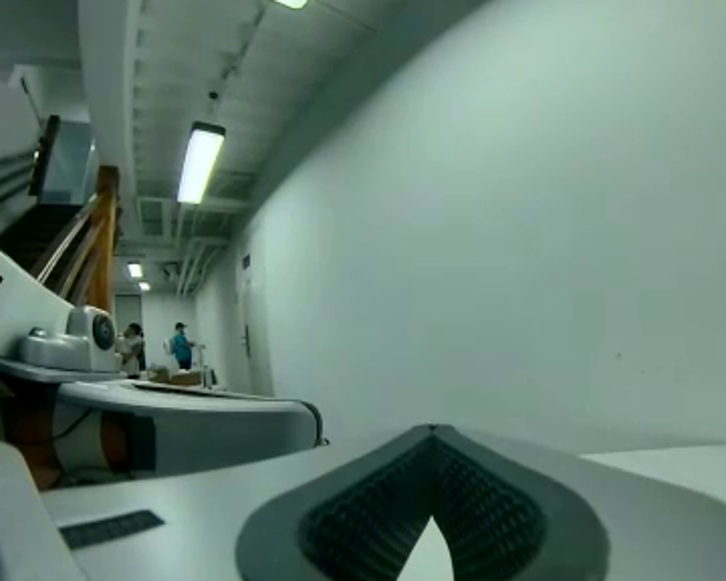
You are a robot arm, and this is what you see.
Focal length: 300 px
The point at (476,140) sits 82 cm from the camera.
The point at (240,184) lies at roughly 296 cm from the camera.
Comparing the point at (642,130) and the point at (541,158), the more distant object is the point at (541,158).
